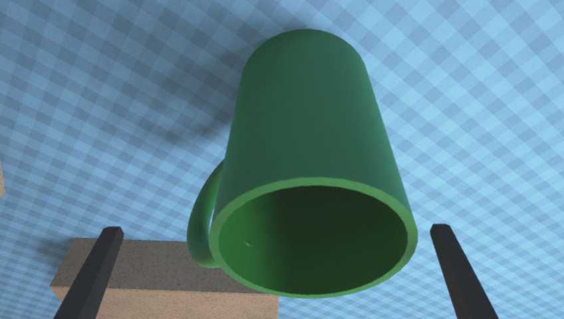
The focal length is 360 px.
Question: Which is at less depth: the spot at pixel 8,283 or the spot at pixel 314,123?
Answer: spot at pixel 314,123

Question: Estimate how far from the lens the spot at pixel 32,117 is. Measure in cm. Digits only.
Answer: 19.8

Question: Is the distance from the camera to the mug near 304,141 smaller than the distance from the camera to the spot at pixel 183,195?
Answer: Yes.

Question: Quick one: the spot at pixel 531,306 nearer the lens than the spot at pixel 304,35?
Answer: No.

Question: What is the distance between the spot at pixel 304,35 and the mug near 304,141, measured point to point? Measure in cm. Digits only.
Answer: 7.3

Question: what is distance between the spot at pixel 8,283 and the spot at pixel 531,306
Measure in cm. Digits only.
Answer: 47.8

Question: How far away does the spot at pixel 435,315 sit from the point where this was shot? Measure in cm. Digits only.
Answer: 35.0

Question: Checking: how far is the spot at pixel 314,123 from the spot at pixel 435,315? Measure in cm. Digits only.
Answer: 32.3

